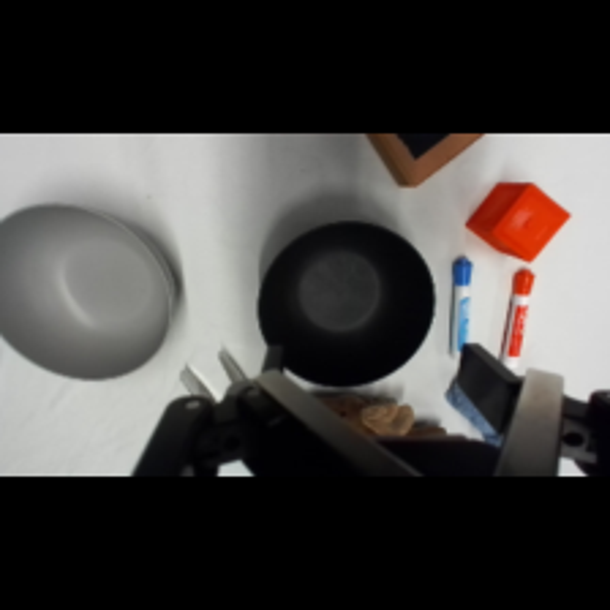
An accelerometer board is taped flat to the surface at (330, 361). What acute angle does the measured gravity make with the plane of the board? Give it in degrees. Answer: 25°
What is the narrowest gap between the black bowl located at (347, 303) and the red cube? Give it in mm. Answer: 66 millimetres
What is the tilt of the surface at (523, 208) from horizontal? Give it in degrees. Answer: 2°
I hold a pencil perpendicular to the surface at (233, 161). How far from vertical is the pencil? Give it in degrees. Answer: 0°
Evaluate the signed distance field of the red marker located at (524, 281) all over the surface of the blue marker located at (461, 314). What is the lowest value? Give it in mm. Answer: 47 millimetres
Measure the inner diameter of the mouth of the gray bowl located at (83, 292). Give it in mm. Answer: 163 millimetres
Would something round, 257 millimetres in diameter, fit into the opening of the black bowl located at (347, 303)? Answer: no
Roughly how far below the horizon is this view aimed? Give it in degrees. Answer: 72°
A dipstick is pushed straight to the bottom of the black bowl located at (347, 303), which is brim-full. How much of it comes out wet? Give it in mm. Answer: 56 millimetres
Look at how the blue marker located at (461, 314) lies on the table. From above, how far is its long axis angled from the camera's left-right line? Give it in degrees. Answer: 84°
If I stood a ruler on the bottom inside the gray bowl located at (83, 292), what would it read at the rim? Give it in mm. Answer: 55 millimetres
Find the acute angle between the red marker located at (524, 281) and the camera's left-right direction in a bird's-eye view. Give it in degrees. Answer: 88°
